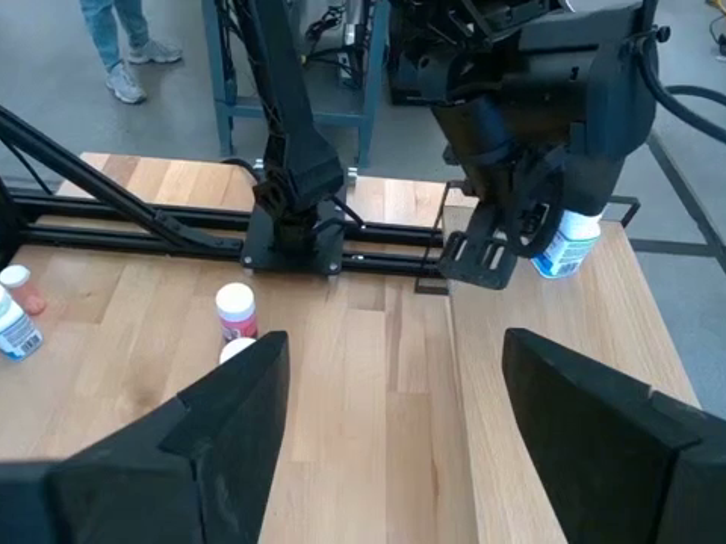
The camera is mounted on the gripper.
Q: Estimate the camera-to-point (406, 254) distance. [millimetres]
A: About 660 mm
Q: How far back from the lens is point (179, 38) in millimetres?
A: About 2357 mm
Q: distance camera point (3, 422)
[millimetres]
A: About 475 mm
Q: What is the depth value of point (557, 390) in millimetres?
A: About 84 mm
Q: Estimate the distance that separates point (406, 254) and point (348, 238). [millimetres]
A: About 82 mm
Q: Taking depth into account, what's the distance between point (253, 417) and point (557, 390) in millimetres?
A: About 51 mm
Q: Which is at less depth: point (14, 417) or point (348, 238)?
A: Point (14, 417)
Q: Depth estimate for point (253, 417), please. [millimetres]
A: About 76 mm
